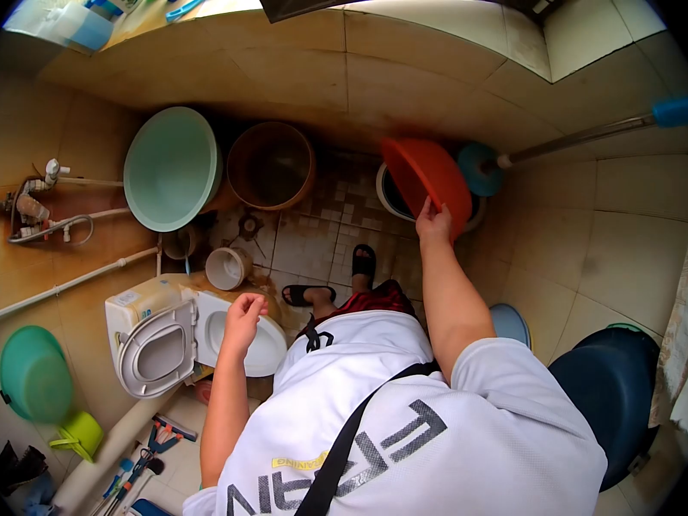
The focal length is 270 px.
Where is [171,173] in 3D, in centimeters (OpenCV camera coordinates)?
(-57.6, -28.9, 72.1)

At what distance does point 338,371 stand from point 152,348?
0.79m

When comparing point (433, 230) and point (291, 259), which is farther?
point (291, 259)

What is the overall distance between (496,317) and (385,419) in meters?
0.69

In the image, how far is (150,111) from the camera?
2.092 feet

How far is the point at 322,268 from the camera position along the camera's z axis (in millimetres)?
1297

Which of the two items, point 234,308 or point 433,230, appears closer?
point 234,308

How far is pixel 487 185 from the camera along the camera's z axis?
0.66 metres

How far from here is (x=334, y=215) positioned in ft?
4.08

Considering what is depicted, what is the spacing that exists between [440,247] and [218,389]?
0.48 m

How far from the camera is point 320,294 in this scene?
1213 millimetres

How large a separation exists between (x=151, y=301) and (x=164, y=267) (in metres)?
0.41

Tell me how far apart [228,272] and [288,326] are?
0.43m

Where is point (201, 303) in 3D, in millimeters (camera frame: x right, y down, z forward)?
(-587, 186, 968)

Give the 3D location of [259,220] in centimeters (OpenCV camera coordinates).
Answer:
(-42.6, -19.3, 128.4)

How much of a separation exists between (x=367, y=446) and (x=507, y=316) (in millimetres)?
689

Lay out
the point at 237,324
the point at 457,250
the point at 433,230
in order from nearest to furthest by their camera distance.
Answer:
1. the point at 237,324
2. the point at 433,230
3. the point at 457,250

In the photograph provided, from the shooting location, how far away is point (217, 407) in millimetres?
356

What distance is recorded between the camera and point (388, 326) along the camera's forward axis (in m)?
0.49

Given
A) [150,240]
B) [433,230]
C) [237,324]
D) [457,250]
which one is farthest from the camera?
[457,250]

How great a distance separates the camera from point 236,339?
16.62 inches

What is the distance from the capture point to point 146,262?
0.99 metres

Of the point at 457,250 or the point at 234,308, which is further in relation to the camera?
the point at 457,250
